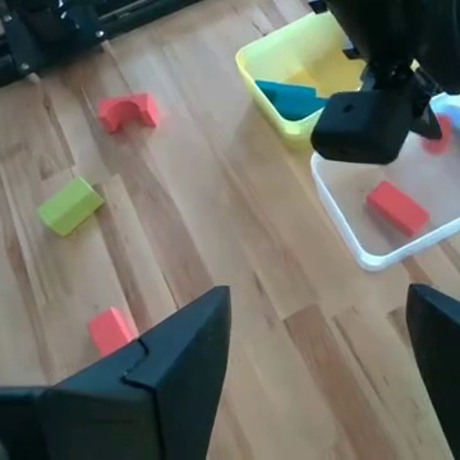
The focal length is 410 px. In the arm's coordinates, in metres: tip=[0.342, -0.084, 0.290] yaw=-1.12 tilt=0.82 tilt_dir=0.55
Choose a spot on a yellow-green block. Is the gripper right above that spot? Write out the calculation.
Yellow-green block: at (76, 202)
Where the gripper would land: (329, 394)
Error right in the image ~ -0.266 m
Error up in the image ~ 0.192 m
Image right, in the arm's axes = (cos(yaw), sin(yaw)) = (cos(-1.12), sin(-1.12)) = (0.436, -0.900)
Image up, in the arm's axes = (-sin(yaw), cos(yaw)) = (0.900, 0.436)
Move = error right * image right + error up * image up = -0.266 * (0.436, -0.900) + 0.192 * (0.900, 0.436) = (0.057, 0.323) m
Target = tip + move = (0.342, -0.084) + (0.057, 0.323) = (0.399, 0.239) m
Distance to move = sqrt(0.057**2 + 0.323**2) = 0.328 m
Lined up (within 0.02 m)? 0.328 >= 0.02, so no
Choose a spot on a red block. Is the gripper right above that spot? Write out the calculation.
Red block: at (396, 206)
Where the gripper would land: (329, 394)
Error right in the image ~ 0.078 m
Error up in the image ~ 0.180 m
Image right, in the arm's axes = (cos(yaw), sin(yaw)) = (cos(-1.12), sin(-1.12)) = (0.436, -0.900)
Image up, in the arm's axes = (-sin(yaw), cos(yaw)) = (0.900, 0.436)
Move = error right * image right + error up * image up = 0.078 * (0.436, -0.900) + 0.180 * (0.900, 0.436) = (0.196, 0.008) m
Target = tip + move = (0.342, -0.084) + (0.196, 0.008) = (0.538, -0.076) m
Distance to move = sqrt(0.196**2 + 0.008**2) = 0.196 m
Lined up (within 0.02 m)? 0.196 >= 0.02, so no
